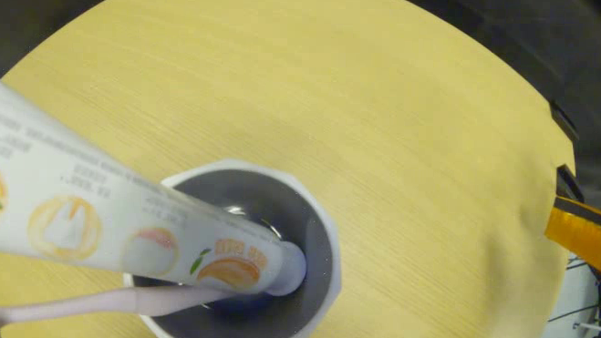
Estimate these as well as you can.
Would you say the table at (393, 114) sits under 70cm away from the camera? Yes
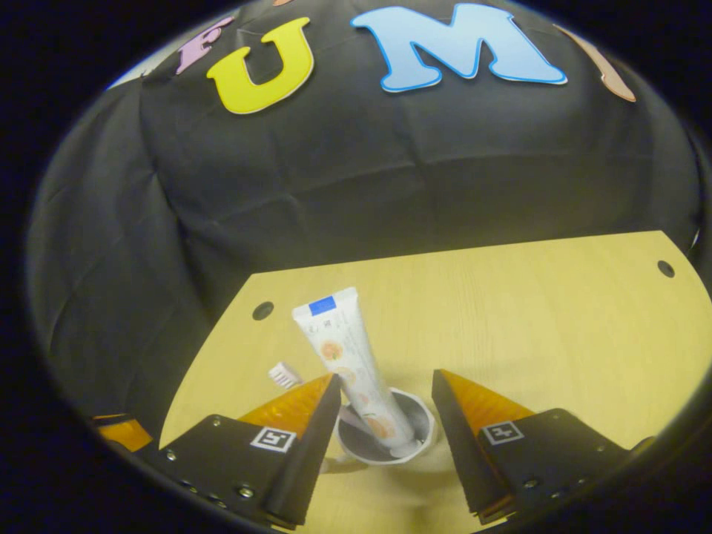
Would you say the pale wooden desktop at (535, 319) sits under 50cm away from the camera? Yes
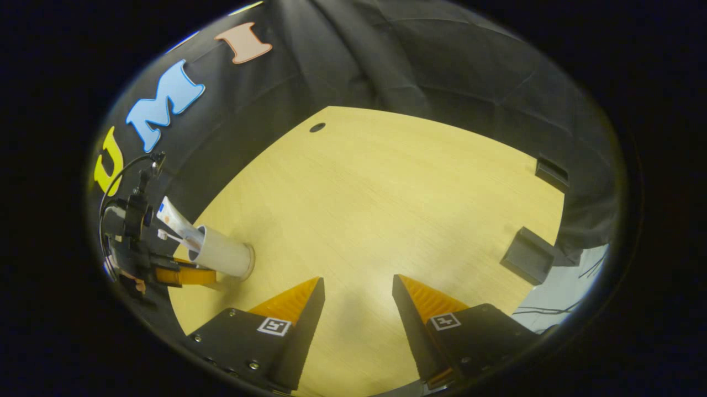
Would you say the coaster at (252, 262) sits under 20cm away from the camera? No
